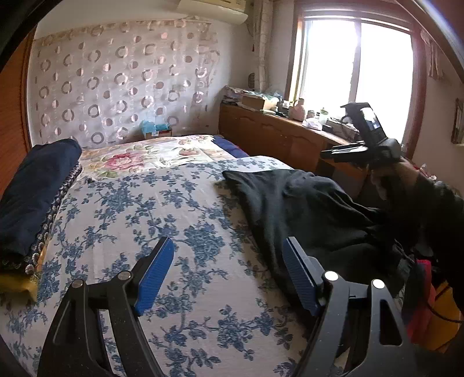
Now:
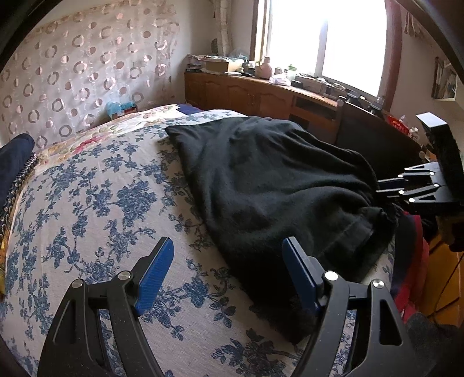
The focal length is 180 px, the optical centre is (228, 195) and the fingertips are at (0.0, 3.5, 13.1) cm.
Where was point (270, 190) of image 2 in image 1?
[317, 246]
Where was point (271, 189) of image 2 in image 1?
[318, 245]
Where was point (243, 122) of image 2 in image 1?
[291, 175]
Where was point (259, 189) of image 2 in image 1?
[309, 245]
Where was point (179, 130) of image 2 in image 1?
[237, 176]
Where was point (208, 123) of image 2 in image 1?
[261, 173]
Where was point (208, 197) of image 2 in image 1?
[273, 249]
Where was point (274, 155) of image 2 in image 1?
[320, 213]
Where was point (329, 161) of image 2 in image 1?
[362, 221]
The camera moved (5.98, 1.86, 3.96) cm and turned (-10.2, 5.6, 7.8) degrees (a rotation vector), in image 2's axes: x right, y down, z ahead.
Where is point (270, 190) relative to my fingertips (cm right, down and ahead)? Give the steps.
Same point in image 1: (317, 246)
Lens distortion: too large to triangulate
Depth ≈ 19.5 cm
Right of the camera = (x − centre x) × depth / focal length = (270 − 228) × 19.5 / 180 = 4.5 cm
Down from the camera = (y − centre y) × depth / focal length = (190 − 195) × 19.5 / 180 = -0.5 cm
From the fingertips = (right, down, depth) − fingertips = (4.5, -0.5, 19.5) − (0.0, 3.5, 13.1) = (4.5, -4.0, 6.4) cm
If I closed now, would that point be between the fingertips? no
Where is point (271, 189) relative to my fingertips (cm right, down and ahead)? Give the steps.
Same point in image 1: (318, 245)
Lens distortion: too large to triangulate
Depth ≈ 19.6 cm
Right of the camera = (x − centre x) × depth / focal length = (271 − 228) × 19.6 / 180 = 4.7 cm
Down from the camera = (y − centre y) × depth / focal length = (189 − 195) × 19.6 / 180 = -0.7 cm
From the fingertips = (right, down, depth) − fingertips = (4.7, -0.7, 19.6) − (0.0, 3.5, 13.1) = (4.7, -4.2, 6.5) cm
If I closed now, would that point be between the fingertips? no
